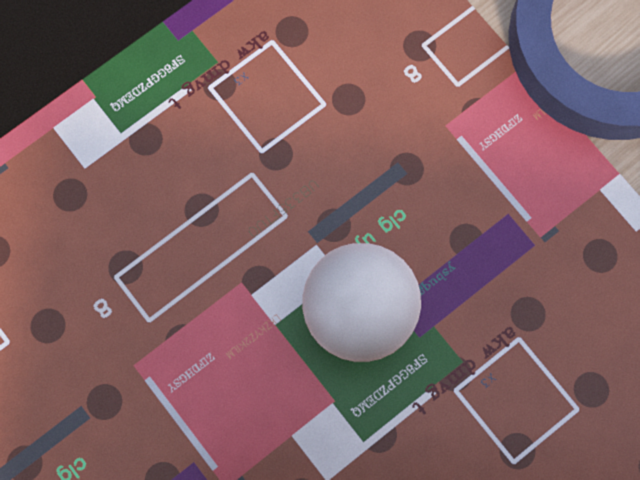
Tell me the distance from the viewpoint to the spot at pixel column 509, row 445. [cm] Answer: 55.1
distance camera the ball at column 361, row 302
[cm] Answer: 50.9
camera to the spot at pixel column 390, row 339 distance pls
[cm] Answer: 51.7
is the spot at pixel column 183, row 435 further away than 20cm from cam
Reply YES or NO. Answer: YES
